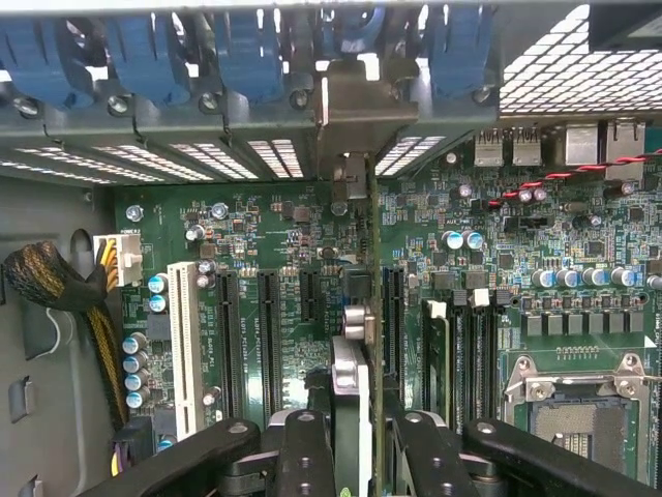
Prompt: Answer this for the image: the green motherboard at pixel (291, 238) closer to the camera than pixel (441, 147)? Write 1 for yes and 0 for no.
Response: 0

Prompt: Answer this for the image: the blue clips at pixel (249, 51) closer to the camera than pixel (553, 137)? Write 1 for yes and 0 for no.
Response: 1

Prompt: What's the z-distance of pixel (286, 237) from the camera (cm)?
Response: 20.2 cm.

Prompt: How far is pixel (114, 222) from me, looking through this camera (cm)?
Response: 20.3 cm.

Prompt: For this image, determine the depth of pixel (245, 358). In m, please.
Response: 0.205 m.

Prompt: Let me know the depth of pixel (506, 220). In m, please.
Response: 0.203 m.

